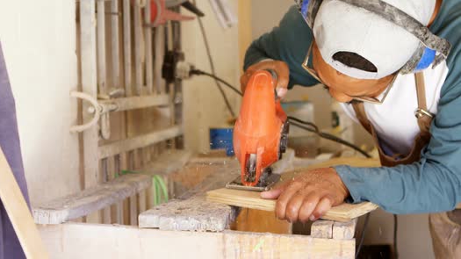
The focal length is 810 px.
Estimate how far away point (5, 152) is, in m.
1.175
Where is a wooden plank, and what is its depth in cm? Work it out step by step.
Pixel: (270, 204)
Opposite edges: (206, 197), (377, 207)
Span in pixels = sqrt((377 - 206)^2 + (207 - 197)^2) = 171 px
Physical span: about 28.2 cm
Depth = focal length * physical span / span in pixels = 810 * 28.2 / 171 = 133.6 cm
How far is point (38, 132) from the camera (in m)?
1.388
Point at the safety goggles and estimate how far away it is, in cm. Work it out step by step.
Pixel: (356, 98)
Opposite edges: (302, 63), (385, 99)
Span in pixels = sqrt((385 - 302)^2 + (99 - 63)^2) = 90 px
Physical span: about 16.6 cm
Depth = focal length * physical span / span in pixels = 810 * 16.6 / 90 = 149.4 cm
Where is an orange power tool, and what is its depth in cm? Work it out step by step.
Pixel: (259, 133)
Opposite edges: (254, 190), (265, 70)
Span in pixels = sqrt((265 - 254)^2 + (190 - 70)^2) = 121 px
Physical span: about 21.5 cm
Depth = focal length * physical span / span in pixels = 810 * 21.5 / 121 = 143.9 cm
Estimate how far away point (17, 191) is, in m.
1.168
